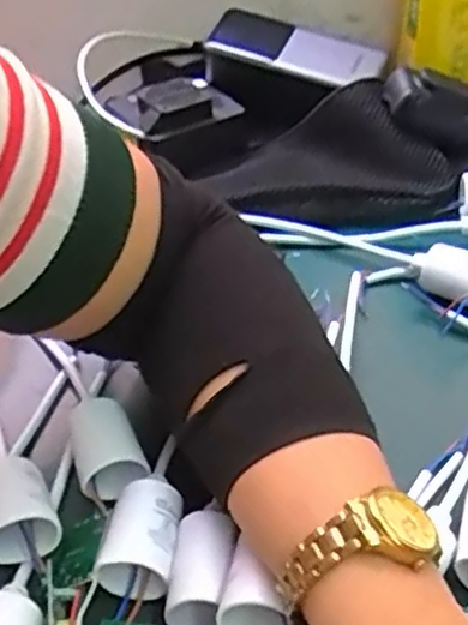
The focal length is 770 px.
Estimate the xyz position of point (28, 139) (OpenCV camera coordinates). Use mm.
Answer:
(-69, -58, 281)

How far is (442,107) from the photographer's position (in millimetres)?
537

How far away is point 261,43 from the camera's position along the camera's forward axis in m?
0.602

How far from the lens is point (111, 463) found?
341 mm

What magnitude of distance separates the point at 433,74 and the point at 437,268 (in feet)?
0.574

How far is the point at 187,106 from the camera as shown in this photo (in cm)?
57.4

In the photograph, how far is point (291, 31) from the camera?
0.599 metres

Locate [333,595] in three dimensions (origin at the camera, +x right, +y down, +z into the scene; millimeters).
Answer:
(30, 86, 225)

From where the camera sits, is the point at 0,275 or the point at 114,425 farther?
the point at 114,425

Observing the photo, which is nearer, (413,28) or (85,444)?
(85,444)

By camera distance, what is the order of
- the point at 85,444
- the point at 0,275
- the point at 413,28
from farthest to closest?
the point at 413,28
the point at 85,444
the point at 0,275

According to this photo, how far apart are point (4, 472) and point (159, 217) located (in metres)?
0.127

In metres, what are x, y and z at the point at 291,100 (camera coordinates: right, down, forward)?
(0.043, -0.154, 0.583)

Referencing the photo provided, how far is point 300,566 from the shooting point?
0.235m

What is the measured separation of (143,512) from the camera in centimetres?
31.1

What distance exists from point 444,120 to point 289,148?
11.5 centimetres

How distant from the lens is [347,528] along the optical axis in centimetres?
23.2

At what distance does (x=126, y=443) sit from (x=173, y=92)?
1.016 ft

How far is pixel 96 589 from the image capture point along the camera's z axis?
30.1 centimetres

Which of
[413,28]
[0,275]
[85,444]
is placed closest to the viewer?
[0,275]

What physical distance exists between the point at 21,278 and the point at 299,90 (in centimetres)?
34.0

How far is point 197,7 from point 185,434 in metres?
0.401
